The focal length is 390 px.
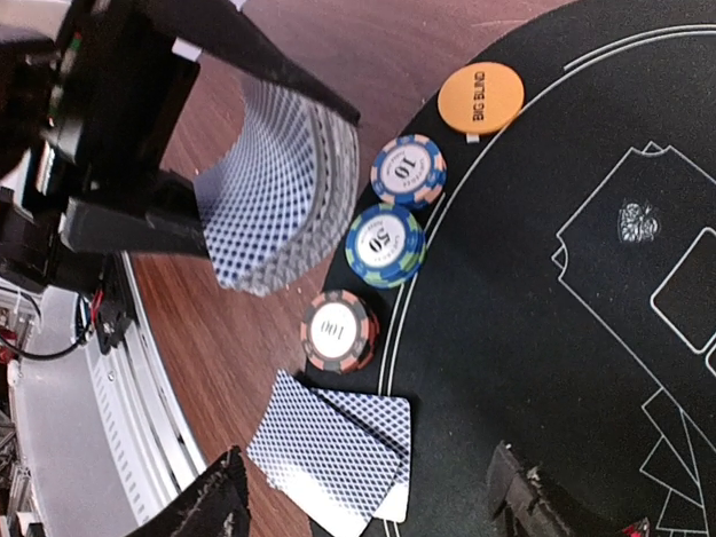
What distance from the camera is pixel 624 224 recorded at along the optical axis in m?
0.139

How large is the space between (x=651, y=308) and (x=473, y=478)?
0.103m

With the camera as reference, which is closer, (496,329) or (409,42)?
(496,329)

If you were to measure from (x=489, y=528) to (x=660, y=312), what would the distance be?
11.5 cm

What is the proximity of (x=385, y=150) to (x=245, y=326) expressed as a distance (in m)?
0.138

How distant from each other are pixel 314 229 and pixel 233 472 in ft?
0.219

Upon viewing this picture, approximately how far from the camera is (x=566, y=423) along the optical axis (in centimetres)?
13.3

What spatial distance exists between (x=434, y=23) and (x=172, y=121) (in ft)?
0.615

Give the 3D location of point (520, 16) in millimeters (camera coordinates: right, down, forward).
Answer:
(102, -158, 194)

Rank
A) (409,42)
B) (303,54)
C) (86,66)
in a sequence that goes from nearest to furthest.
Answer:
(86,66) → (409,42) → (303,54)

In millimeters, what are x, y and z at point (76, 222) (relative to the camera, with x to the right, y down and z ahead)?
(-91, -15, 103)

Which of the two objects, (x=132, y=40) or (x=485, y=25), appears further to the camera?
(x=485, y=25)

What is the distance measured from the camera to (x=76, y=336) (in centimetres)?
38.8

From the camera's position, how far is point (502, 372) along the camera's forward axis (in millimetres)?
153

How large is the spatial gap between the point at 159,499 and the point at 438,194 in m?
0.303

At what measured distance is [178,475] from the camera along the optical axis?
241mm

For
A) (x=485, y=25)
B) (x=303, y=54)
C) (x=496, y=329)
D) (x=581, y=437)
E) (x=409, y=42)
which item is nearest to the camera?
(x=581, y=437)

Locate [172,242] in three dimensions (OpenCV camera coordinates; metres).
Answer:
(-0.061, -0.009, 0.118)

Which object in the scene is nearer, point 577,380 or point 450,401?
point 577,380

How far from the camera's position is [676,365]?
11.5 centimetres

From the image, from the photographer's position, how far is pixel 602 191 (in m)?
0.148

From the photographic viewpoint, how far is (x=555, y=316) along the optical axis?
0.147 meters

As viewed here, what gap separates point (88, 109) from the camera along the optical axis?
0.089 metres
